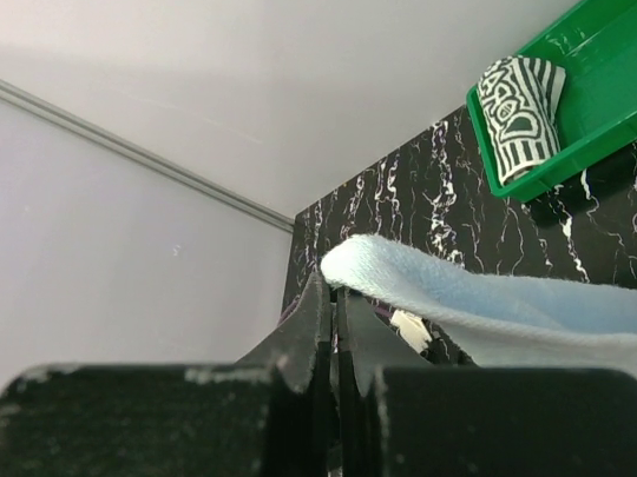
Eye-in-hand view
<question>Give me the range from the camera to the striped roll at [521, 111]. Answer in millimetres.</question>
<answer>633 millimeters</answer>
<question>does the point at [407, 169] sit closer to the lens than the point at [619, 220] does
Answer yes or no.</question>
<answer>no</answer>
<question>From the camera's point of view, how much farther is the point at [271, 275] than the point at [132, 72] (millimetres)?</question>
<answer>325 millimeters</answer>
<question>Who is nearer to the camera, the point at [61, 287] or the point at [117, 172]?</question>
<answer>the point at [61, 287]</answer>
<question>Does the point at [413, 91] fall at a range of less than 480 millimeters from the camera? Answer yes or no.</question>
<answer>no</answer>
